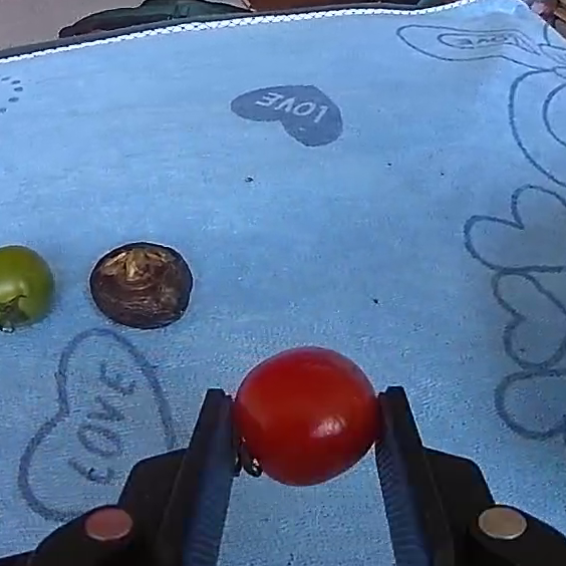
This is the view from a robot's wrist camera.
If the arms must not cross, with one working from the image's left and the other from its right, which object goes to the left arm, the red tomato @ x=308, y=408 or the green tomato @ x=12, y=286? The green tomato
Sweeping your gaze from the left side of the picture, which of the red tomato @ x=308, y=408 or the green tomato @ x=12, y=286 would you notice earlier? The green tomato
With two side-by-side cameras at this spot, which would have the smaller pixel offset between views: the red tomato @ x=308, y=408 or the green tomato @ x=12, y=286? The green tomato
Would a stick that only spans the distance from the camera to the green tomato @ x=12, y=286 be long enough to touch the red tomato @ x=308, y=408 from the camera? Yes
